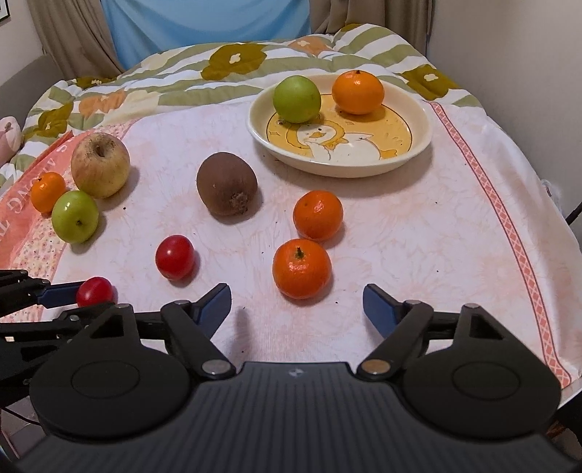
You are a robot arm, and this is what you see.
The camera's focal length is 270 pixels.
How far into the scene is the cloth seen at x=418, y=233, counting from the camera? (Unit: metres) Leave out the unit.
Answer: 0.206
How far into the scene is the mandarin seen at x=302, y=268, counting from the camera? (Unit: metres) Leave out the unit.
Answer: 0.163
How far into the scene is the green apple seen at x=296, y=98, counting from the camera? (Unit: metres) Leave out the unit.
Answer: 0.263
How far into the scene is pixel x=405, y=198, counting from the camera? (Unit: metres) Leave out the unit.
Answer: 0.228
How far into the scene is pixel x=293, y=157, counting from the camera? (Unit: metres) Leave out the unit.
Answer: 0.216
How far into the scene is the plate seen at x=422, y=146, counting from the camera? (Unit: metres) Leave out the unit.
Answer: 0.219
